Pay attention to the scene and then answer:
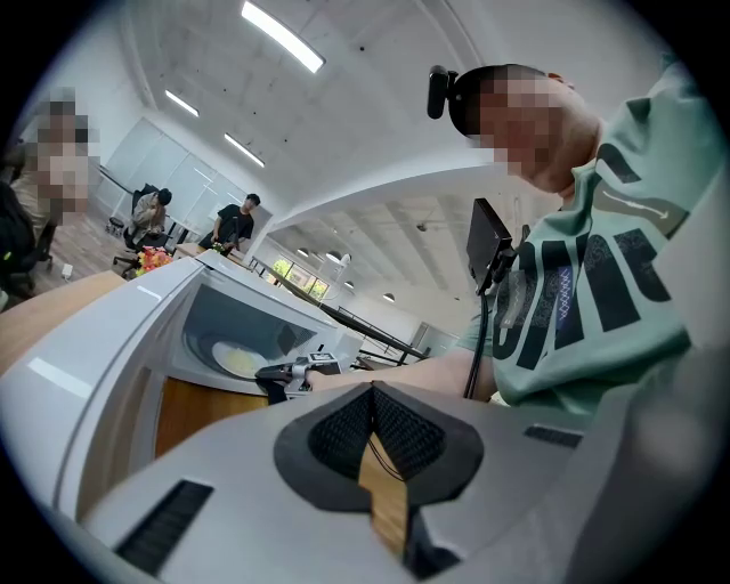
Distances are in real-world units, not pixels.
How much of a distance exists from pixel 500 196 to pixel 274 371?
3.082 meters

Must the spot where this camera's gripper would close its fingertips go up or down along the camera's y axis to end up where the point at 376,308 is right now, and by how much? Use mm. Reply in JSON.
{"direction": "down", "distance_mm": 447}

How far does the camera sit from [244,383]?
313 mm

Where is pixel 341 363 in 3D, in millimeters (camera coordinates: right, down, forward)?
(-69, 184, 448)

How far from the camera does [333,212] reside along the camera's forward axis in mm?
2277

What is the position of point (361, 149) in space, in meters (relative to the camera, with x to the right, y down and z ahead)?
(-0.106, -2.638, 2.573)

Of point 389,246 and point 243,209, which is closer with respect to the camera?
point 243,209

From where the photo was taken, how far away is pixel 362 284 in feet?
24.124

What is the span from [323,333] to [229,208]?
113.66 inches

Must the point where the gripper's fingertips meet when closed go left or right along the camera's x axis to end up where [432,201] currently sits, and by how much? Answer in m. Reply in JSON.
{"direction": "right", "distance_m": 1.279}

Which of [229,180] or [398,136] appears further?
[229,180]

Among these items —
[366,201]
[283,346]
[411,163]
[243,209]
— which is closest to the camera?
[283,346]

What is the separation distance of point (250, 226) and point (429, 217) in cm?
343.4

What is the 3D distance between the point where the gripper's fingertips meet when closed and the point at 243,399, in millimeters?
405

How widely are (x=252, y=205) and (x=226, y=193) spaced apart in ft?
9.024

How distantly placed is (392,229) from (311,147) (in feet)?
9.544

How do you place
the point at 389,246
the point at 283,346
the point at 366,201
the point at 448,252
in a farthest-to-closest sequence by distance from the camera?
the point at 389,246 > the point at 448,252 > the point at 366,201 > the point at 283,346

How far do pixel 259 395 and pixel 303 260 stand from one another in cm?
686.3

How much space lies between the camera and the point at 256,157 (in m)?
2.798

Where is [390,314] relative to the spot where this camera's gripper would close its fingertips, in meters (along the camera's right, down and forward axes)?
(0.887, 0.647, 6.318)

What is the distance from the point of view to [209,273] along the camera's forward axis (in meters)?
0.222

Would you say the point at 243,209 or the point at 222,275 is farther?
the point at 243,209

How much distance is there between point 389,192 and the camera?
4.563 feet

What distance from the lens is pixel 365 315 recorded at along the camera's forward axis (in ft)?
21.719

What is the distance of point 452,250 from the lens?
412.7cm

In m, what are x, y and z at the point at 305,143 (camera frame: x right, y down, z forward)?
(-1.354, -3.356, 2.937)

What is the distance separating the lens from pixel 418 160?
1.245 metres
